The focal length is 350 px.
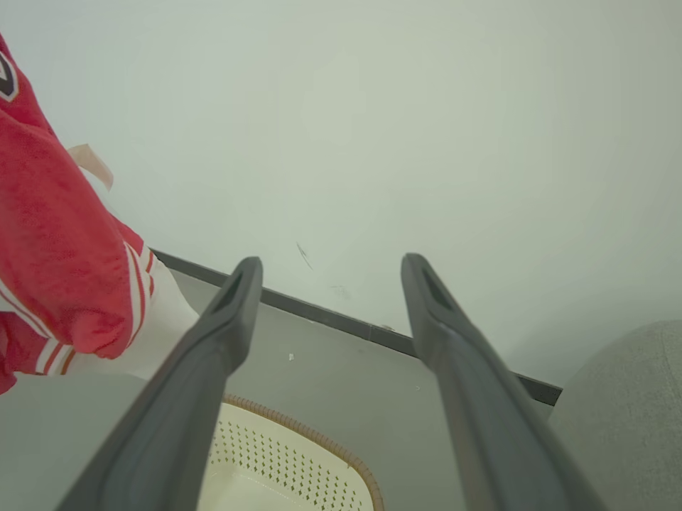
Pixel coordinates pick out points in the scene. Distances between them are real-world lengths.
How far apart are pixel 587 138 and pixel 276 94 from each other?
16.31 inches

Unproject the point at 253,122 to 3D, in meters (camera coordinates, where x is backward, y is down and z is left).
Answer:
(-0.584, -0.225, 0.147)

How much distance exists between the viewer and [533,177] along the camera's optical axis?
453 mm

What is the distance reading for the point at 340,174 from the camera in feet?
1.857

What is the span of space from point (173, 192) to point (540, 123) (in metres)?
0.697

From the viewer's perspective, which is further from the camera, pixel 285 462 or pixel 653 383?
pixel 285 462

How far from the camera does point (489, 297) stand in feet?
1.865

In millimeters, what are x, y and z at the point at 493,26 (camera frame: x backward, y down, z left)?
(-388, -249, -166)

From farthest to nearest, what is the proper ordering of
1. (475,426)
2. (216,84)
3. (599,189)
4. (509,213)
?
(216,84), (509,213), (599,189), (475,426)

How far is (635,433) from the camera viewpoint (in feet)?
0.948

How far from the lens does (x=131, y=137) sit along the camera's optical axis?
733 millimetres

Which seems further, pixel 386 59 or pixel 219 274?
pixel 219 274

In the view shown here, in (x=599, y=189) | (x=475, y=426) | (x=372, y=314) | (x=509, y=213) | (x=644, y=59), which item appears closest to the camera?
(x=475, y=426)

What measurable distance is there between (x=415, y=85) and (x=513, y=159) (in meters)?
0.153

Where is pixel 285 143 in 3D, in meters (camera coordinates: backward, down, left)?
(-0.578, -0.186, 0.090)

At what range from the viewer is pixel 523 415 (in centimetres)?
6.3

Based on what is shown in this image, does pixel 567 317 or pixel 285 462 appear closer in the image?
pixel 285 462

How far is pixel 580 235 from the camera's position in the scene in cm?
46.5

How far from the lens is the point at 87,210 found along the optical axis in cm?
15.3

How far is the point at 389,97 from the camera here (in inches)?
18.64

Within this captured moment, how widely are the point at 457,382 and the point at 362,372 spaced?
2.052 feet

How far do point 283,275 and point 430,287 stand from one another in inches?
26.50
